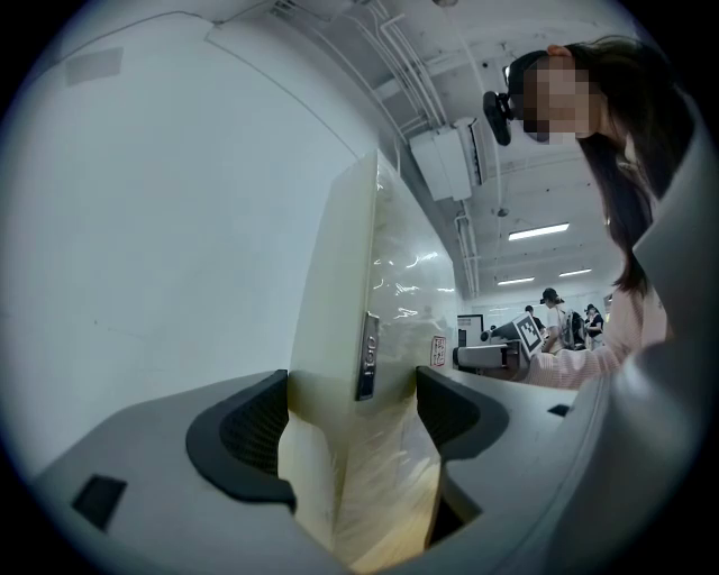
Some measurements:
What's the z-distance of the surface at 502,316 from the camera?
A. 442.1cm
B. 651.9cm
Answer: A
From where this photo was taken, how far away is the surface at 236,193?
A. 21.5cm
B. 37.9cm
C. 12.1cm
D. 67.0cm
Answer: B
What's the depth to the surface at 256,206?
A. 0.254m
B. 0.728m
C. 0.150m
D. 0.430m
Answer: D
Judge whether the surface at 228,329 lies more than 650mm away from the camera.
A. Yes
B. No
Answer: B
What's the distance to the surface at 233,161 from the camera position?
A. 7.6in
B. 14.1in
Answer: B
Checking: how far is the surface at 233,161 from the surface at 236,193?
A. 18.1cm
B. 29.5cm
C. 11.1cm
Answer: C
